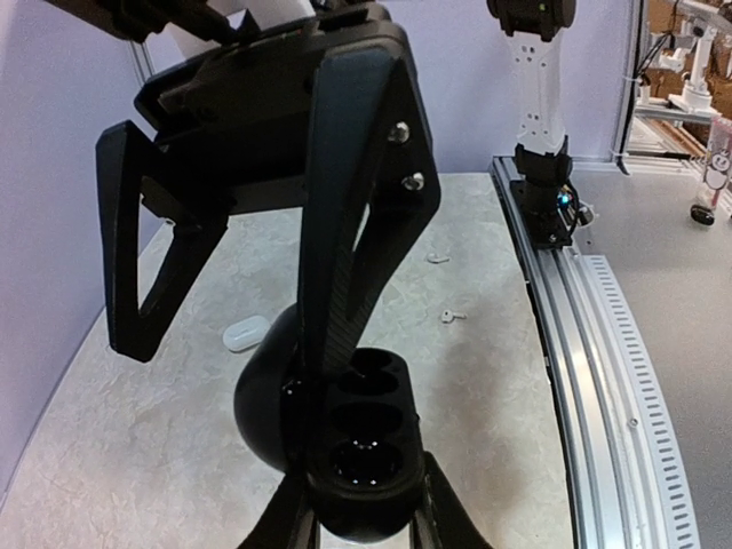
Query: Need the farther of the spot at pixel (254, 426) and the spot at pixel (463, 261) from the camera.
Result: spot at pixel (463, 261)
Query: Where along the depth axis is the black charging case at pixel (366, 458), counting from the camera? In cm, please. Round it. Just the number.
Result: 8
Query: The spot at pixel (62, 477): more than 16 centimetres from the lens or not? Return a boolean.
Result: True
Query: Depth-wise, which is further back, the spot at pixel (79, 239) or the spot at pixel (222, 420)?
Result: spot at pixel (79, 239)
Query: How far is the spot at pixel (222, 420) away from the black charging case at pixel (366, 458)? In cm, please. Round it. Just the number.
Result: 40
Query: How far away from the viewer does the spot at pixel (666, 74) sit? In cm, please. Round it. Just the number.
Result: 91
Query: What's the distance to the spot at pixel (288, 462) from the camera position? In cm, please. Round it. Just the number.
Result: 8
